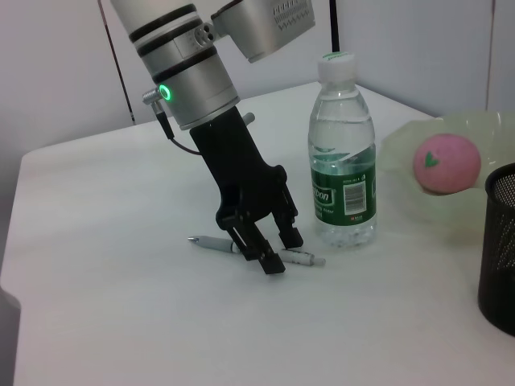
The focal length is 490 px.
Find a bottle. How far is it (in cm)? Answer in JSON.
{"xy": [344, 161], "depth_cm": 42.1}
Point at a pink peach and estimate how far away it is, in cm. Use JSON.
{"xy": [447, 163], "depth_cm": 50.4}
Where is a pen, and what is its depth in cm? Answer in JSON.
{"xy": [211, 242], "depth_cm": 51.1}
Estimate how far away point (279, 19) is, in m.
0.357
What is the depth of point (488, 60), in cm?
60.7
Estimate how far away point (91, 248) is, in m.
0.535
